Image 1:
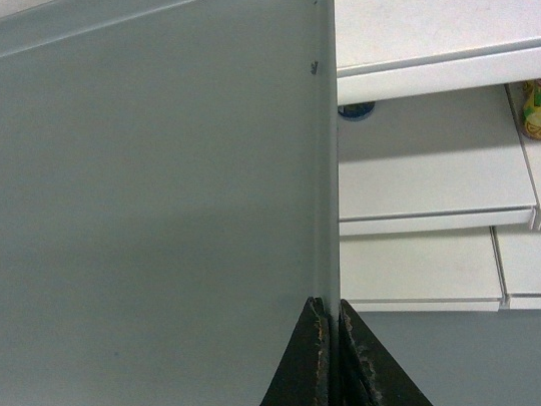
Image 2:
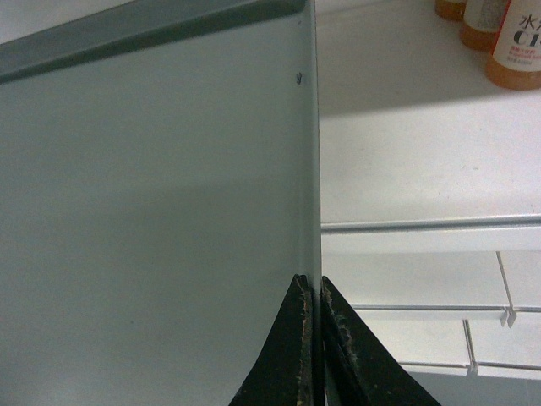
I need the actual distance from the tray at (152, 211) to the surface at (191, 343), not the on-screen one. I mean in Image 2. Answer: approx. 0.059 m
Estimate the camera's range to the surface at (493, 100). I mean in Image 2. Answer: approx. 0.322 m
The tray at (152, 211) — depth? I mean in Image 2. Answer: approx. 0.143 m
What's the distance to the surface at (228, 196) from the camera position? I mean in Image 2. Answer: approx. 0.133 m
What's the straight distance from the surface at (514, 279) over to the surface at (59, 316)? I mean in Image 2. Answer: approx. 0.585 m
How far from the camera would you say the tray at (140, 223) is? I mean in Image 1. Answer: approx. 0.141 m
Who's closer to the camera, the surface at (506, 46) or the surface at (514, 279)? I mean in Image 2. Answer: the surface at (506, 46)
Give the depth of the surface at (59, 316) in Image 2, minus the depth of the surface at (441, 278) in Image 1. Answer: -0.645 m
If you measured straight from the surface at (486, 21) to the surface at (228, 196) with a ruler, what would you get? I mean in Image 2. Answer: approx. 0.351 m
